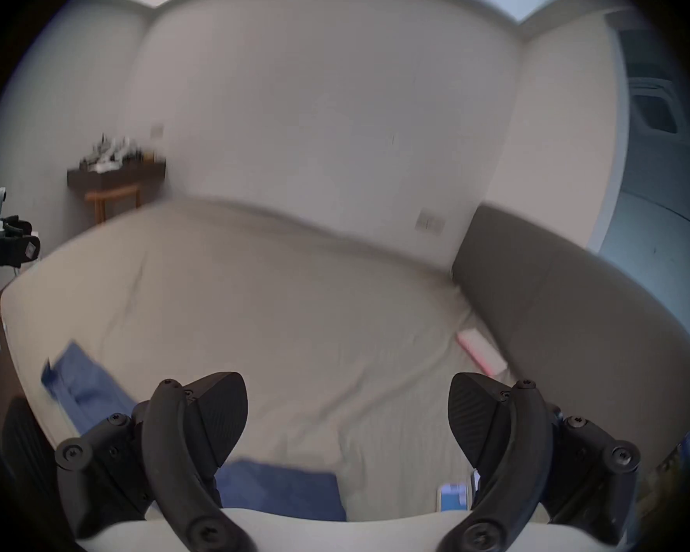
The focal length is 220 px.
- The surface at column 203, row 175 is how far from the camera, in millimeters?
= 1257
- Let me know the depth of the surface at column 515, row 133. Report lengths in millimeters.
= 873
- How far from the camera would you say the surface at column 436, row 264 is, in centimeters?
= 141
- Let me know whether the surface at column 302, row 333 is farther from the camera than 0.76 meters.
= no
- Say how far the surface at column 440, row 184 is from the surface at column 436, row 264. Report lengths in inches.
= 21
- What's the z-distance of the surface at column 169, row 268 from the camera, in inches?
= 24
